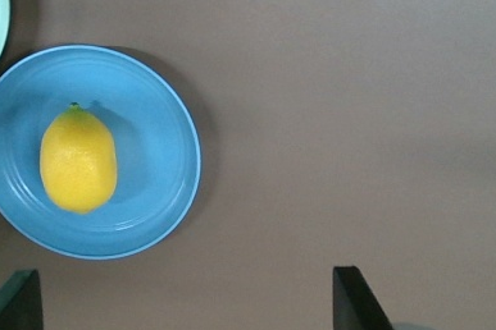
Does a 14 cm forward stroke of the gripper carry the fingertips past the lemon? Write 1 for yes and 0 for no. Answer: 0
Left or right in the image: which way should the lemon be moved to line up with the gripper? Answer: right
